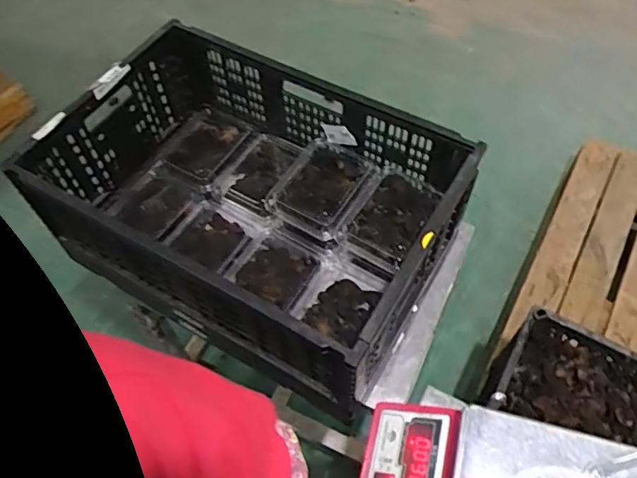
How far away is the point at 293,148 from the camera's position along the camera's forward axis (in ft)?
3.41

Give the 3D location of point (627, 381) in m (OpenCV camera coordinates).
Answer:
(0.564, 0.260, 0.997)

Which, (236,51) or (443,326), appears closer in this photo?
(236,51)

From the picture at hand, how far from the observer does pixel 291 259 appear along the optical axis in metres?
0.91

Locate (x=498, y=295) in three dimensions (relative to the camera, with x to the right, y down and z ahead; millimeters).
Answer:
(512, 161, 1560)

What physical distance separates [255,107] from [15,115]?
1484 mm

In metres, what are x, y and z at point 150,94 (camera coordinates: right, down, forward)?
(-0.309, -0.265, 1.013)

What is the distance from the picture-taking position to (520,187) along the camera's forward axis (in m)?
1.73

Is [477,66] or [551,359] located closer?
[551,359]

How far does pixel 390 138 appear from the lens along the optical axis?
0.88 m

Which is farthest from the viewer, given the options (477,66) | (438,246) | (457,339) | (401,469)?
(477,66)

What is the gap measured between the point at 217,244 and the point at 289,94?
284mm

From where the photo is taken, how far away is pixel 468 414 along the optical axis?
53.8cm

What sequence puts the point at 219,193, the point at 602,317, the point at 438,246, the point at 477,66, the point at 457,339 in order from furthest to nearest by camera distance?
the point at 477,66
the point at 457,339
the point at 602,317
the point at 219,193
the point at 438,246

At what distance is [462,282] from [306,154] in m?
0.81

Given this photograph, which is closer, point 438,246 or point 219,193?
point 438,246

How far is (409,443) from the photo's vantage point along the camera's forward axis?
565mm

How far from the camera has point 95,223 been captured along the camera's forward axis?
776mm

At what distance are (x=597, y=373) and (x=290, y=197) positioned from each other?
0.65 m

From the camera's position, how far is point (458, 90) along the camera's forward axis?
214.4cm

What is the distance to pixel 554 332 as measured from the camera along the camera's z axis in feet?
3.43

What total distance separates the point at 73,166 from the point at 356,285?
516mm

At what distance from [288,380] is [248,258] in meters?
0.22
